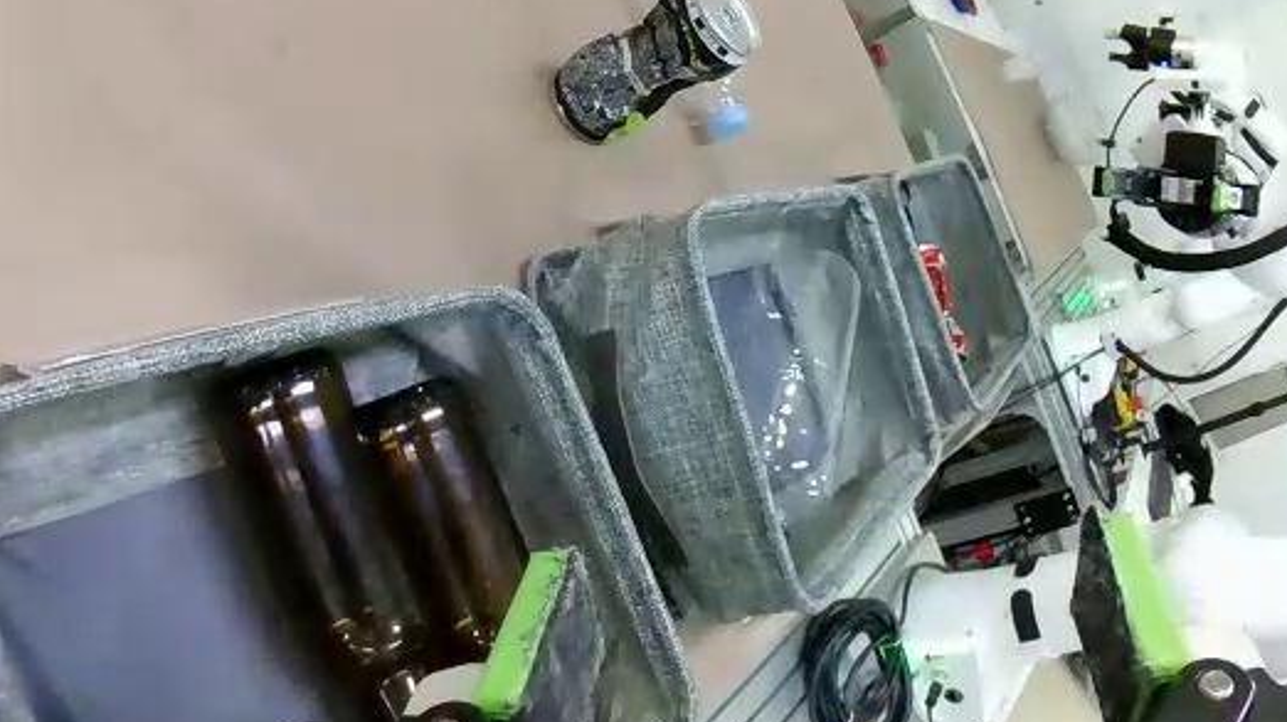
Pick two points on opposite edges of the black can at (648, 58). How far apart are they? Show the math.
Actual size ≈ 13.2 cm
Opposite edges: (560, 106), (747, 7)
Apparent size = √((747 − 560)² + (106 − 7)²) = 212 px
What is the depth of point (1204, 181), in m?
0.689
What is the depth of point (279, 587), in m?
0.317
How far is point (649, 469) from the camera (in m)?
0.440
